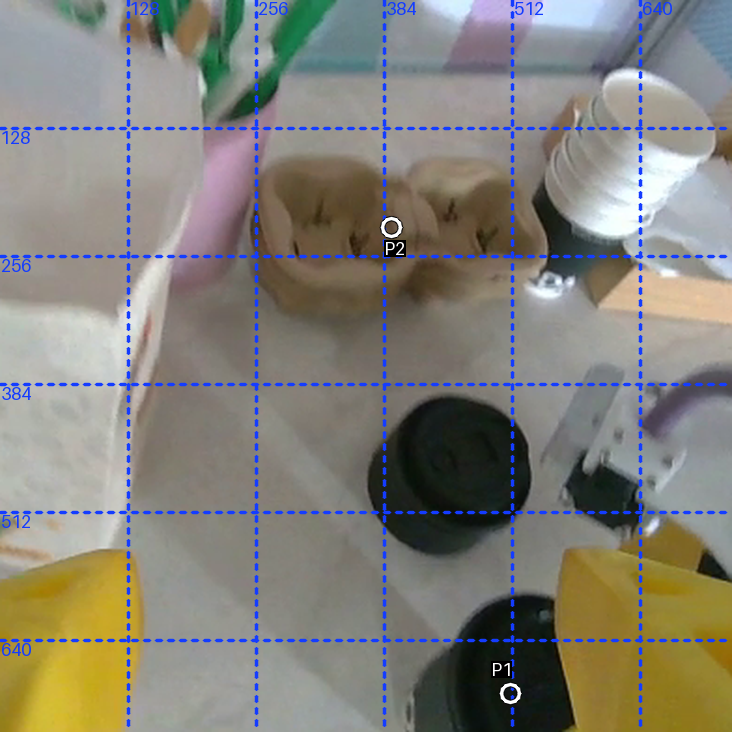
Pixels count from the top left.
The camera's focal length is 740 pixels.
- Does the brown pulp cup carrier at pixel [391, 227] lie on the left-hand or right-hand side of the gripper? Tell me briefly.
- Looks like right.
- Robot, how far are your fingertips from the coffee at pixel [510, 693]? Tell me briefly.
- Something like 25.8 centimeters.
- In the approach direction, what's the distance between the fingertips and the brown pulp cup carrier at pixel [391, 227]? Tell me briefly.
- 42.2 centimeters from the fingertips.
